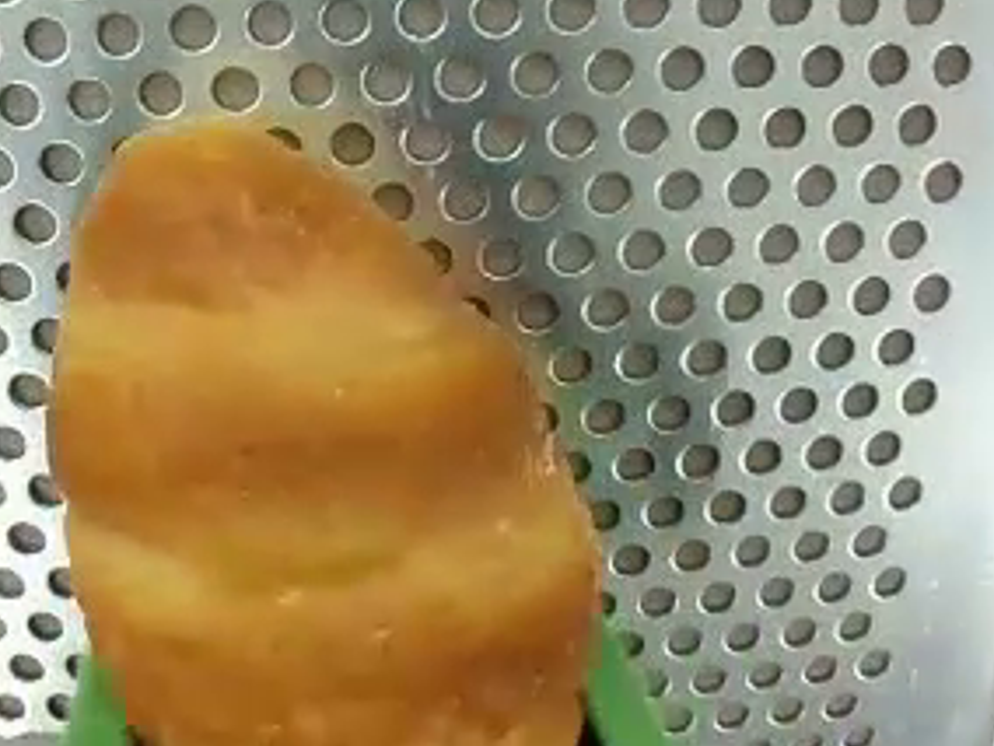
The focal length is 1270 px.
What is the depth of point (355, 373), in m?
0.104
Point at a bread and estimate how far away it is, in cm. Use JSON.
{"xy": [330, 530], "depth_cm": 10.4}
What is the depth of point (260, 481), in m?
0.103
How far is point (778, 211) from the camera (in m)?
0.140
